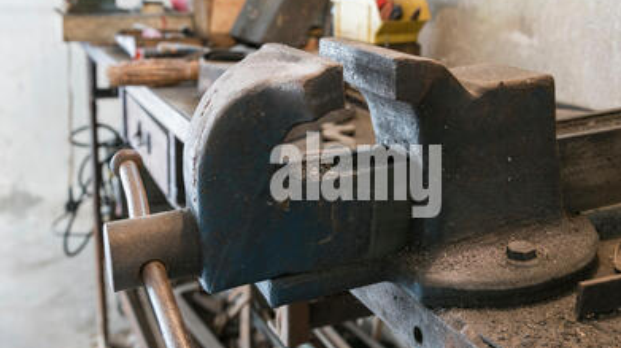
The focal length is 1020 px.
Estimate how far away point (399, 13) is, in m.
2.035
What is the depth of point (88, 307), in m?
2.954
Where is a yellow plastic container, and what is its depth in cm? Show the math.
Position in the image: (370, 23)
Edges: (332, 15), (428, 21)
Span in the image = √((428 - 332)² + (21 - 15)²) = 96 px
Physical span ≈ 19.3 cm
Distance from the camera = focal length · physical span / span in the image = 1020 · 19.3 / 96 = 205.1 cm
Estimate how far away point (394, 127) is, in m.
1.386
